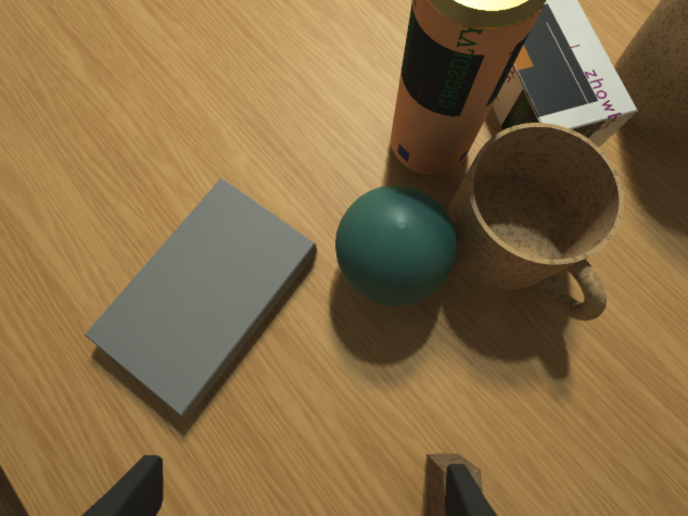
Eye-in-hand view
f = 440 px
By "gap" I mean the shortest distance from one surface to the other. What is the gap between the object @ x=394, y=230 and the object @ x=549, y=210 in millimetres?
Around 5 millimeters.
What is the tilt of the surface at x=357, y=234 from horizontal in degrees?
Around 40°.
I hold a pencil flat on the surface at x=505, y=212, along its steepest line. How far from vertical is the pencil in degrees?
Around 90°.
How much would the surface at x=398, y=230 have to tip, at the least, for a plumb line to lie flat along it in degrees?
Around 83°.
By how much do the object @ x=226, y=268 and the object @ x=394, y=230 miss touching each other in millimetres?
Around 16 millimeters.
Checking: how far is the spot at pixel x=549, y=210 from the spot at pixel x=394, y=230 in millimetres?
Around 124 millimeters.
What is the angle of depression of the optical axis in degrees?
Around 75°.
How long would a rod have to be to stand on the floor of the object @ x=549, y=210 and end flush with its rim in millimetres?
Around 55 millimeters.
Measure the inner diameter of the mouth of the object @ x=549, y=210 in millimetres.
Around 72 millimeters.
